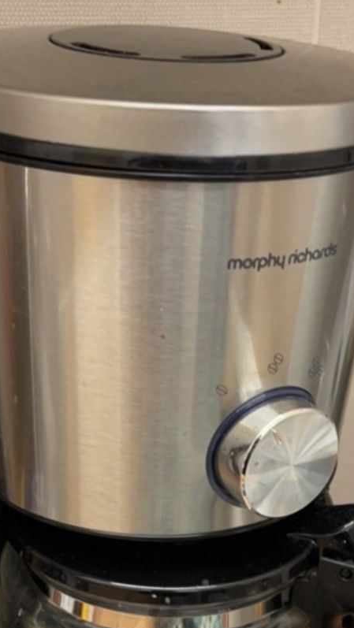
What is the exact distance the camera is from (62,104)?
454 millimetres

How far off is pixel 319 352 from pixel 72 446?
12 centimetres

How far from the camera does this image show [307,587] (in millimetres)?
555

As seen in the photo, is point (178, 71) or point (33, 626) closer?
point (178, 71)

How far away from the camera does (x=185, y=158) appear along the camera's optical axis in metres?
0.45

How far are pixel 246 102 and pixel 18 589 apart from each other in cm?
30

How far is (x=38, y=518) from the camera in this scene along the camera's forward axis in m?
0.55

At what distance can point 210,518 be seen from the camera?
1.70 ft

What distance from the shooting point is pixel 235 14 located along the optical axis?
0.76 metres

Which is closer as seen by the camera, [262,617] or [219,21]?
[262,617]

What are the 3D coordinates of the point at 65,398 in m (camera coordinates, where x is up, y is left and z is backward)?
(-0.04, 0.05, -0.50)

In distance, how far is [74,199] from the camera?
0.47m

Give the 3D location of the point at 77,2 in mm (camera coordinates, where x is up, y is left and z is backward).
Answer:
(178, 57, -711)

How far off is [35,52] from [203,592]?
255mm

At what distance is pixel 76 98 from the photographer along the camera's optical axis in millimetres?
455

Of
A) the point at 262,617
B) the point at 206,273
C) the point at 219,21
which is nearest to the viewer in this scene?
the point at 206,273

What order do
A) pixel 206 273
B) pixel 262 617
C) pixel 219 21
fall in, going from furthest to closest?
1. pixel 219 21
2. pixel 262 617
3. pixel 206 273

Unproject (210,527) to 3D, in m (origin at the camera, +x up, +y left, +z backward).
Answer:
(-0.10, -0.02, -0.52)

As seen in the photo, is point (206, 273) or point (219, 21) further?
point (219, 21)

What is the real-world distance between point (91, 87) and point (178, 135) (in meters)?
0.04

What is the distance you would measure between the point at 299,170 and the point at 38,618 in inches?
11.3

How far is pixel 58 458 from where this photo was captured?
1.70 feet

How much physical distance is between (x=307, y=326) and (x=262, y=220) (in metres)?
0.06
